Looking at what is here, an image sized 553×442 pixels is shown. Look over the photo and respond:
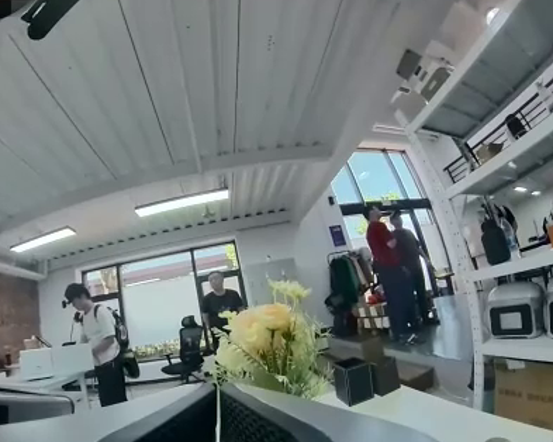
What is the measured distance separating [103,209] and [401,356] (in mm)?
4194

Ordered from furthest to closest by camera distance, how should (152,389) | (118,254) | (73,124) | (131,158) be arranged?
(118,254), (152,389), (131,158), (73,124)

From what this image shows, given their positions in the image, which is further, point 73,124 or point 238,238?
point 238,238

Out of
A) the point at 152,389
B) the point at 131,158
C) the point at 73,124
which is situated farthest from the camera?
the point at 152,389

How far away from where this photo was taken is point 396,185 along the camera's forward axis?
5876 mm

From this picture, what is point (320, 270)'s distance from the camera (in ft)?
13.45

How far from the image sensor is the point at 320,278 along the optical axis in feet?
13.23

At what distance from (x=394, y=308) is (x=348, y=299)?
1211 mm

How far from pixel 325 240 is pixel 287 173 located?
174.2cm

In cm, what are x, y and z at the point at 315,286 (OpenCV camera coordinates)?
(77.5, 119.7, 394.7)

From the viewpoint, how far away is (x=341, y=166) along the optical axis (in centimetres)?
299.4

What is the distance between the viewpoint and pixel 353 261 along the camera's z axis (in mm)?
3834

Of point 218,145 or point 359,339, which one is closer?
point 218,145

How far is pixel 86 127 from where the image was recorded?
4.636ft

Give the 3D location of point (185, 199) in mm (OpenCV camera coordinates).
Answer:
(-1051, -292, 2379)

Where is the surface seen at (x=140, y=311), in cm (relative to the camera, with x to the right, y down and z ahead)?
(-264.2, 170.7, 329.9)

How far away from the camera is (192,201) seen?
247.2cm

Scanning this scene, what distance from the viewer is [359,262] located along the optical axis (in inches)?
152.23

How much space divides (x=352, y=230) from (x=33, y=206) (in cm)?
575.2

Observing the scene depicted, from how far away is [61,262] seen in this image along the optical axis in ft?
9.67

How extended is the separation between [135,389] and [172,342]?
1.12 meters

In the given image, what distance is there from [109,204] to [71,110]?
1.56 meters
